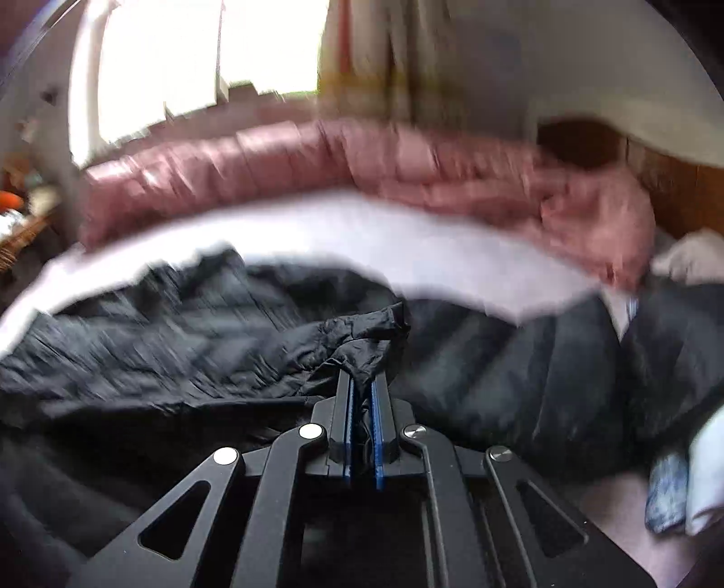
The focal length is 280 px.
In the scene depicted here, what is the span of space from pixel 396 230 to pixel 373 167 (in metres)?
0.265

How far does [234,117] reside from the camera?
80.7cm

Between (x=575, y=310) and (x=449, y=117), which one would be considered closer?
(x=575, y=310)

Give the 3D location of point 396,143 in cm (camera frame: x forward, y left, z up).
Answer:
(65.2, -9.4, 43.1)

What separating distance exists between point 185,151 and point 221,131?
220mm

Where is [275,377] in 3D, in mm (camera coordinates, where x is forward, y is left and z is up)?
(193, 63, -53)

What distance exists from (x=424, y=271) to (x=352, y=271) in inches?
4.74

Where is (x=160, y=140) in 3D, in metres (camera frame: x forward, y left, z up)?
(0.765, 0.820, 0.669)

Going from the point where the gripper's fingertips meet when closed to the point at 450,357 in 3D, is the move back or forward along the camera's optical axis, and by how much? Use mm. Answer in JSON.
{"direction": "forward", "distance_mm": 82}

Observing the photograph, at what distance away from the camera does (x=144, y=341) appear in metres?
0.216

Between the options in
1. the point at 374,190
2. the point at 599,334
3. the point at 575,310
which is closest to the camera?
the point at 599,334

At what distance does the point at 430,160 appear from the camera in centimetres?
58.2

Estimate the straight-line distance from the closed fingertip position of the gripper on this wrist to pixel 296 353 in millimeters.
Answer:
95

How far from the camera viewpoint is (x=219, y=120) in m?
0.797

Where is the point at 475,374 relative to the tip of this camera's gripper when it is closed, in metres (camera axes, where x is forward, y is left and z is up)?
(0.057, -0.082, -0.014)

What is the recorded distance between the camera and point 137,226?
2.023ft

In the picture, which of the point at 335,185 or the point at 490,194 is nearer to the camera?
the point at 490,194

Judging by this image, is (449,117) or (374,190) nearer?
(374,190)

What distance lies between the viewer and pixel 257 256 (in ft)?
1.389

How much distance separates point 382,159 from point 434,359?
0.591m

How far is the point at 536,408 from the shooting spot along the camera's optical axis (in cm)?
13.1

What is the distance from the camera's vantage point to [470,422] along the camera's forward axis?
0.139 metres

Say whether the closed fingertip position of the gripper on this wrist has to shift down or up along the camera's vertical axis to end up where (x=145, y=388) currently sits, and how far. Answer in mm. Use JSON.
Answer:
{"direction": "down", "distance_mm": 31}

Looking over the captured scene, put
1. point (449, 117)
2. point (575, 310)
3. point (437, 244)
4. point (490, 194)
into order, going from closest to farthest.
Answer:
point (575, 310) < point (437, 244) < point (490, 194) < point (449, 117)

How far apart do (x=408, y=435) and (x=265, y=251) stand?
421mm

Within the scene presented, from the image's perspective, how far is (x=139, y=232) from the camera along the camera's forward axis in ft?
2.014
